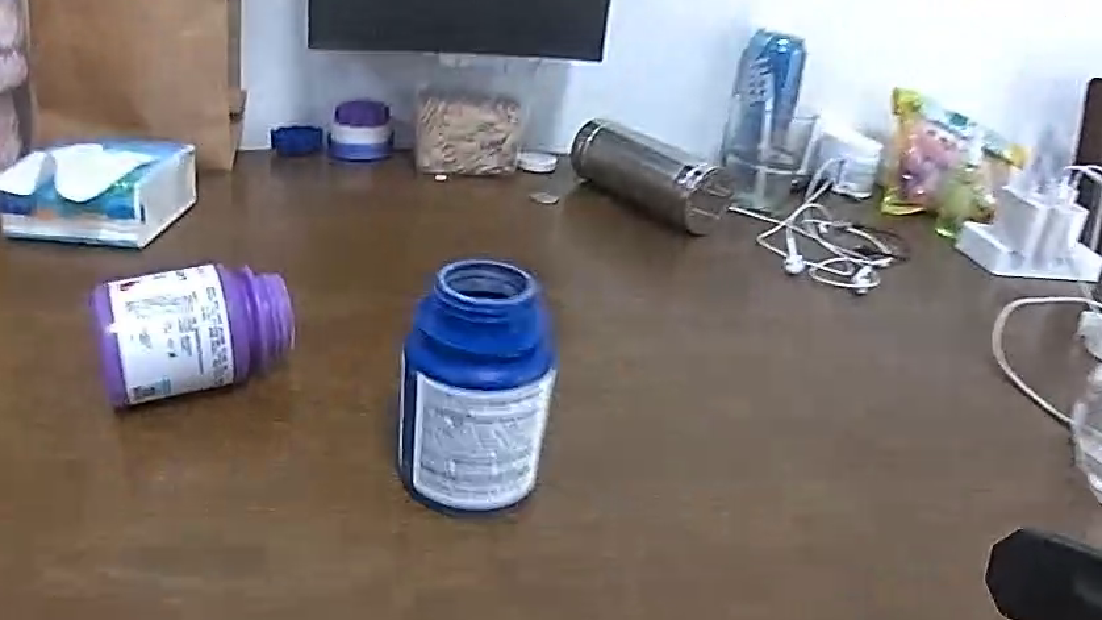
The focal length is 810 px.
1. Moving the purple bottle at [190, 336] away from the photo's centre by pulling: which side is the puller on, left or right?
Left.
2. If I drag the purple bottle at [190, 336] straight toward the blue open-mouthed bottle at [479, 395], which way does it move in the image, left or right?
Right.
